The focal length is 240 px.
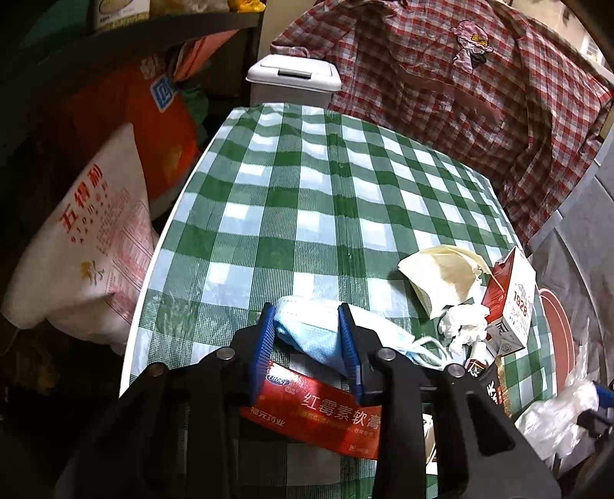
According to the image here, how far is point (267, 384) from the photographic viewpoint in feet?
0.326

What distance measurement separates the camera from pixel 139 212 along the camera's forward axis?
0.254 m

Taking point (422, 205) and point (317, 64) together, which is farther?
point (317, 64)

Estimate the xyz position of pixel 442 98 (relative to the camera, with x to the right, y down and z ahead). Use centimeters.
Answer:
(35.5, -40.1, 45.2)

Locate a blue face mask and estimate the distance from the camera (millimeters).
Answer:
[310,331], 114 millimeters

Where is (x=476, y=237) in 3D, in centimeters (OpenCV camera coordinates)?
(20.8, -1.5, 23.7)

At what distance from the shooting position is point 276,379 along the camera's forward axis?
0.102 m

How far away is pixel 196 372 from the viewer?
0.219 ft

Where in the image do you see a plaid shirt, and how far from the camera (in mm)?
[460,96], 414 mm

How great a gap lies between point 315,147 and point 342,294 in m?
0.179

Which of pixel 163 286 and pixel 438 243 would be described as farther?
pixel 438 243

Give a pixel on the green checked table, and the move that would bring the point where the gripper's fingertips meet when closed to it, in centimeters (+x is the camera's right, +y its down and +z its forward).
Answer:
[307,180], offset (0.0, -10.1, 9.0)

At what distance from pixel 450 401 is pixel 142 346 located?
15.8 cm

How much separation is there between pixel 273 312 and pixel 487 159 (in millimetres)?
686

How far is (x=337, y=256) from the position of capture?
0.180 m

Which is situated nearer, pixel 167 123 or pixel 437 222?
pixel 437 222

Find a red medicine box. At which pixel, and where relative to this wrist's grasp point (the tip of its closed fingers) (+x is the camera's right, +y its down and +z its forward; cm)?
(322, 412), offset (0.8, 4.5, -3.4)

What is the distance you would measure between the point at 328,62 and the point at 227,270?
61.6cm

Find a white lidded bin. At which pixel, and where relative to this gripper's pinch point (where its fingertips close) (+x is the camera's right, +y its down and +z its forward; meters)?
[294,78], offset (-0.026, -0.362, 0.234)

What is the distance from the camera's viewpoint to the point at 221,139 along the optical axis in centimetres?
22.6

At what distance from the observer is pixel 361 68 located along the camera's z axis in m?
0.497

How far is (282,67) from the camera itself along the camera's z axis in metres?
0.366
